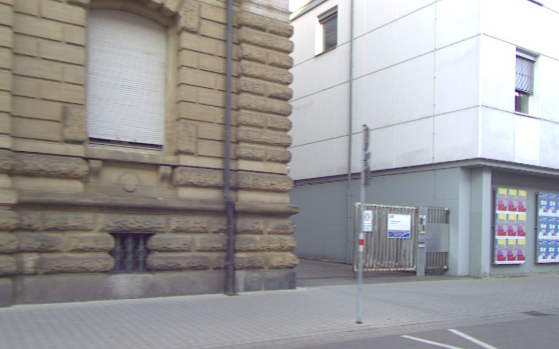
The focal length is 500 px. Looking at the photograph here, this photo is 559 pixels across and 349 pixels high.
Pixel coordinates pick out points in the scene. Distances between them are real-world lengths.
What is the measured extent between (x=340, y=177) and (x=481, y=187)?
242 inches

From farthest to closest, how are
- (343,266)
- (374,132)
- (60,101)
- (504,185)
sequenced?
(374,132) > (504,185) > (343,266) > (60,101)

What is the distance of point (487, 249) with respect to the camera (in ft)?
57.7

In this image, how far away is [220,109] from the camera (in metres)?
11.4

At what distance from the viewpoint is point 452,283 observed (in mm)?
13425

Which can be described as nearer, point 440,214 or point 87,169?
point 87,169

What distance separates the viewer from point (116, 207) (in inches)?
385

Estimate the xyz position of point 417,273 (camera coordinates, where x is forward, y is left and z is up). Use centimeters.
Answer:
(1521, -418, -292)

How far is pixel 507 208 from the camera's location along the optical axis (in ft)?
59.3

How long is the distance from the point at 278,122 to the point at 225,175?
6.09ft

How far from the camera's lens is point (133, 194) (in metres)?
9.86

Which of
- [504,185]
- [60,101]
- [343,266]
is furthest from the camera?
[504,185]

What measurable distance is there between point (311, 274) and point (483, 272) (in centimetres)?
636

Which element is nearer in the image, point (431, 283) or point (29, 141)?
point (29, 141)

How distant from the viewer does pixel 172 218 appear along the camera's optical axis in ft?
34.0

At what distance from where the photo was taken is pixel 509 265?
18.3 meters

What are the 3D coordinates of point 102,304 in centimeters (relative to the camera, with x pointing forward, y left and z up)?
(849, 316, -221)

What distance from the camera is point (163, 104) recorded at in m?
11.0

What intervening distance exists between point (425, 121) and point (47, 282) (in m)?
13.5

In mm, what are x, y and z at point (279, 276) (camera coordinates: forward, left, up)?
(11554, 9, -2315)

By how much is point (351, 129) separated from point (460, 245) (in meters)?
6.52

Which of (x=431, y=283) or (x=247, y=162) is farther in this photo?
(x=431, y=283)

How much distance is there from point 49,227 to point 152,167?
2.47 metres
